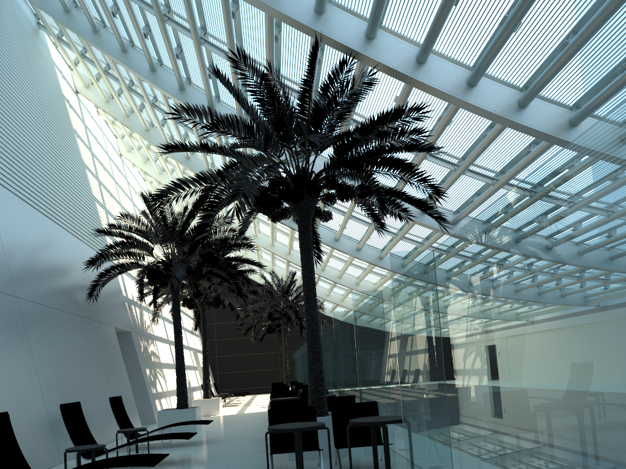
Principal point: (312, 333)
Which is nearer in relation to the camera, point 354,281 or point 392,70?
point 392,70

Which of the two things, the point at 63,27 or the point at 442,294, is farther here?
the point at 63,27

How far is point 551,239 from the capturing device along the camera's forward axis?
349 cm

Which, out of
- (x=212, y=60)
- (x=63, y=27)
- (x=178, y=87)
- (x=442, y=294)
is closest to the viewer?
(x=442, y=294)

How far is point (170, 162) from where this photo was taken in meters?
24.1

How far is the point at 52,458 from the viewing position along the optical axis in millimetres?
9713

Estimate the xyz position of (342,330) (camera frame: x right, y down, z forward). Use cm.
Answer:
(63, -8, 1154)

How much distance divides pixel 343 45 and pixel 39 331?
7949 millimetres

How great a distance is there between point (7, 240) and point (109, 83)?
35.0 feet

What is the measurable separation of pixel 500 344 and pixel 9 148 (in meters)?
12.2

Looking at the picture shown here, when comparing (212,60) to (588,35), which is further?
(212,60)

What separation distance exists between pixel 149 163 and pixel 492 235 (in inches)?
1019

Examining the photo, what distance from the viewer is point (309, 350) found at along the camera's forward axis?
9120 millimetres

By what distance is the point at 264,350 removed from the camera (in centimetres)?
3938

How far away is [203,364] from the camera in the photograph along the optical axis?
20.4 meters

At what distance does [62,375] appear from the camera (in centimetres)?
1126

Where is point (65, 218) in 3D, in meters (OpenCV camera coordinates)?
(-6.82, -3.16, 14.66)

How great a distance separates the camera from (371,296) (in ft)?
28.7

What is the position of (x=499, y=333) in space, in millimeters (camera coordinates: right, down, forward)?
(1531, -4, 4369)

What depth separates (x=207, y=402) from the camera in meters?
20.0

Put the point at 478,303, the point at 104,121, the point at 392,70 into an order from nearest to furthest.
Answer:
the point at 478,303
the point at 392,70
the point at 104,121

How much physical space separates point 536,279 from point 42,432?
354 inches

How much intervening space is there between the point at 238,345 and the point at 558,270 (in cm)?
3655
